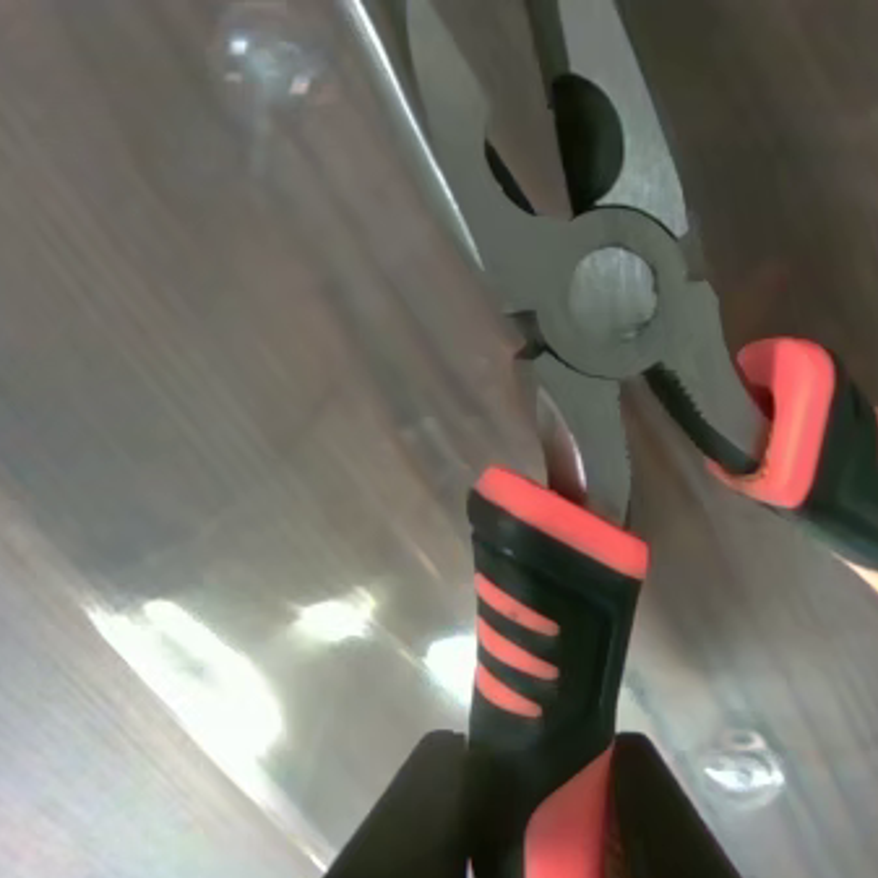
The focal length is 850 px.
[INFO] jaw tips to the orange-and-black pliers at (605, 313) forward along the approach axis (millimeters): 5
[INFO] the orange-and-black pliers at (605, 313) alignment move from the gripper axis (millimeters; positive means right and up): [7, 51]
